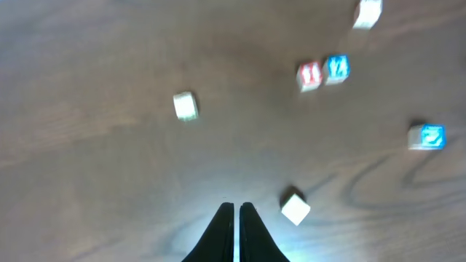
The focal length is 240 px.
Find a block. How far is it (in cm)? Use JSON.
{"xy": [426, 135], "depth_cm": 33.9}
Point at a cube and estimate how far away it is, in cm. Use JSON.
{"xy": [183, 99], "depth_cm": 38.1}
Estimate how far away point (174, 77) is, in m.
0.42
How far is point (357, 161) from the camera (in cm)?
37.2
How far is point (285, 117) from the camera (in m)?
0.39
